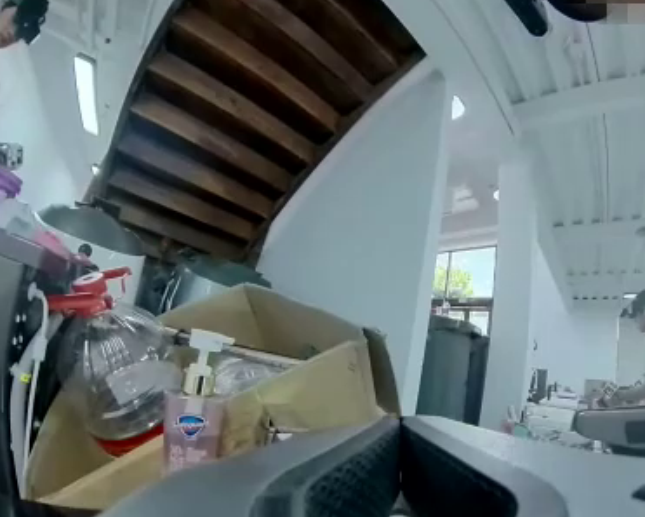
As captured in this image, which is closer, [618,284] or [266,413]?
[266,413]

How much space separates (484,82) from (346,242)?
3.971ft

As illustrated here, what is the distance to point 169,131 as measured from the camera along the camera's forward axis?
149.8cm

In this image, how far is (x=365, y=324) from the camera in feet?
3.488

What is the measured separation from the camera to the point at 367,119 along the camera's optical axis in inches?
66.94

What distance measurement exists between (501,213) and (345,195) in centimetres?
108.4

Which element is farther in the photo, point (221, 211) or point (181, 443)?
point (221, 211)

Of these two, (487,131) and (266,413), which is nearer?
(266,413)

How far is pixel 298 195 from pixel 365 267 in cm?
119.6

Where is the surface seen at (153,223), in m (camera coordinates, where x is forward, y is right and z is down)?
(1.912, -1.260, -0.274)

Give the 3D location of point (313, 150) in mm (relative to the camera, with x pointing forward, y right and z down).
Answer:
(1769, -76, -727)

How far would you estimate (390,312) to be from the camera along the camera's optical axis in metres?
0.981

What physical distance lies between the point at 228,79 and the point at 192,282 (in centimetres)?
114.5

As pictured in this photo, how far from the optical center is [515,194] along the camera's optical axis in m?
1.491

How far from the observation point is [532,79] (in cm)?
117.7

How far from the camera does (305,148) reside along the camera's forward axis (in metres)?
1.732

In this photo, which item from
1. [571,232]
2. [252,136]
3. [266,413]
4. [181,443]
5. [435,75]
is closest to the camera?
[181,443]

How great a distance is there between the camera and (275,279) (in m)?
1.973

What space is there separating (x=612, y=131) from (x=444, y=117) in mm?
1466

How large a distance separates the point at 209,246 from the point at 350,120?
1420 mm

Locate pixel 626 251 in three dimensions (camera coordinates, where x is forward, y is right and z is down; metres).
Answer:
(2.001, 3.897, -0.247)

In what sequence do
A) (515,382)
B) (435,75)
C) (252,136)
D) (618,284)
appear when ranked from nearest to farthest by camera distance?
(515,382) < (435,75) < (252,136) < (618,284)

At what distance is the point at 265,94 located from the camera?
1494mm
